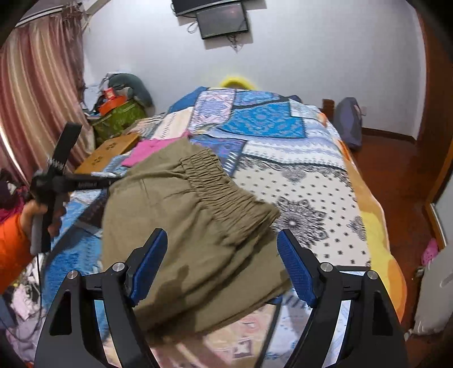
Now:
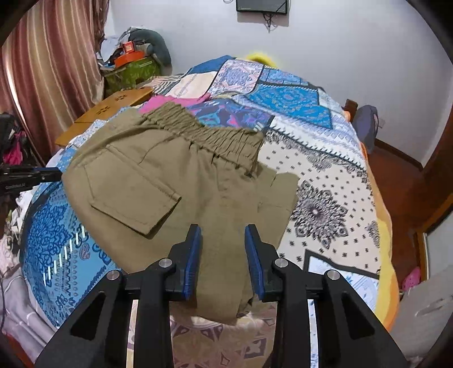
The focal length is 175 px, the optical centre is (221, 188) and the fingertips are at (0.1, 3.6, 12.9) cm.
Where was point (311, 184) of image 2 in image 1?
[286, 199]
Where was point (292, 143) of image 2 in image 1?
[266, 164]
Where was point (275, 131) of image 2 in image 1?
[248, 156]
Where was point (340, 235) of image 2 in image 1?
[320, 239]
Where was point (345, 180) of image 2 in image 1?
[322, 185]
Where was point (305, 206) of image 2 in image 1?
[282, 220]
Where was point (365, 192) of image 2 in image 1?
[345, 190]
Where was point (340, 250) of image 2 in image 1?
[321, 253]
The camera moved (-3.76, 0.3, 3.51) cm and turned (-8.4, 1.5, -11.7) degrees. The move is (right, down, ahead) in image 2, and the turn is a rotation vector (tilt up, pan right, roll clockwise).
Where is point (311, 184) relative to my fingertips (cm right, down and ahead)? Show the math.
In image 1: (286, 199)
Lens distortion: too large to triangulate
Depth by eye ≈ 24.0 cm
Right of the camera ≈ 13.6 cm
Down from the camera ≈ -0.5 cm
From the fingertips = (right, down, depth) - fingertips = (13.6, -0.5, 24.0) - (0.1, 3.6, 12.9) = (13.5, -4.1, 11.1) cm
Is that point where the fingertips would close? no
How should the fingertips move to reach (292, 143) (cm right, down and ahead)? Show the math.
In image 1: (266, 164)
Lens distortion: too large to triangulate
Depth by eye ≈ 29.5 cm
Right of the camera ≈ 13.1 cm
Down from the camera ≈ -8.1 cm
From the fingertips = (right, down, depth) - fingertips = (13.1, -8.1, 29.5) - (0.1, 3.6, 12.9) = (13.0, -11.7, 16.6) cm
Is that point where the fingertips would close? no
